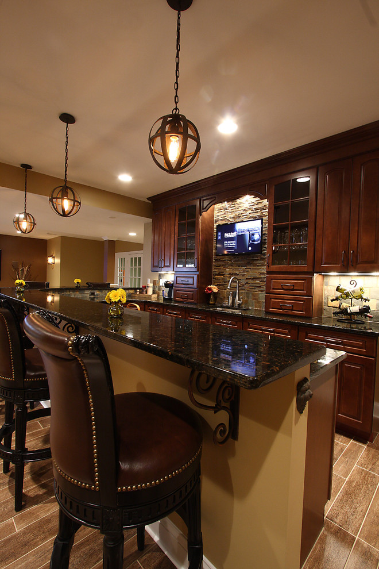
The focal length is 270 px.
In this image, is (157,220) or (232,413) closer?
(232,413)

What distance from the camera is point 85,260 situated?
10.1 meters

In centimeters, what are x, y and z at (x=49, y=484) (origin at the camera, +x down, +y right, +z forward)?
(124, -87, 166)

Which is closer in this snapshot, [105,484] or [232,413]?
[105,484]

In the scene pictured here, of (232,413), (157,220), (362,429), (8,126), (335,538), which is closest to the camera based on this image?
(232,413)

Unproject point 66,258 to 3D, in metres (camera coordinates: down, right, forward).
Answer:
(-0.92, -4.46, 9.61)

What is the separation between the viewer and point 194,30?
1.59 m

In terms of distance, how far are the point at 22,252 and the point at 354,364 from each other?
1089 cm

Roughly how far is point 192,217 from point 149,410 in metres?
3.67

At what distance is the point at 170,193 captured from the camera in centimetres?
466

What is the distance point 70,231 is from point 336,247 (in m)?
7.69

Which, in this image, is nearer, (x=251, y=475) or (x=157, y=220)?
(x=251, y=475)

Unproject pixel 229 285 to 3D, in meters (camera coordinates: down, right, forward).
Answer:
(0.01, 0.58, 3.82)

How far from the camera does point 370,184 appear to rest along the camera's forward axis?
2492mm

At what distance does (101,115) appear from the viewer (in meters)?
2.47

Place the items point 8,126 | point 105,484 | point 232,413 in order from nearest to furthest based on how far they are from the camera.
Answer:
point 105,484 → point 232,413 → point 8,126

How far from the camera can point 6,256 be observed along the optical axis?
9445 mm

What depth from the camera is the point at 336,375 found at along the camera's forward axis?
1.34 m

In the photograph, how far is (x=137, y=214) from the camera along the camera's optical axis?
523 cm

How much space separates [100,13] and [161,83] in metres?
0.60

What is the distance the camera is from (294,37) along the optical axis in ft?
5.31

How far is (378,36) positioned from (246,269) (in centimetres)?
272

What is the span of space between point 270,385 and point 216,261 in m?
3.56
